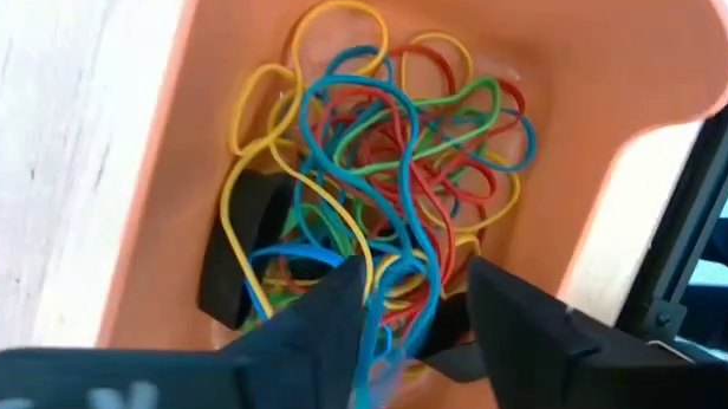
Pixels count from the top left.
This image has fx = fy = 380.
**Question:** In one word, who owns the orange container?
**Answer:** Unknown

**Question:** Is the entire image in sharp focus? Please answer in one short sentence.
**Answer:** No, the image is somewhat blurry, particularly around the dark shapes along the bottom edge.

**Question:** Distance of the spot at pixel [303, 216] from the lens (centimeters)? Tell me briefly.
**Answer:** Its depth is about 14.4 cm.

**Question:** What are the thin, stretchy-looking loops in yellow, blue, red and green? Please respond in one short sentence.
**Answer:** They appear to be rubber bands.

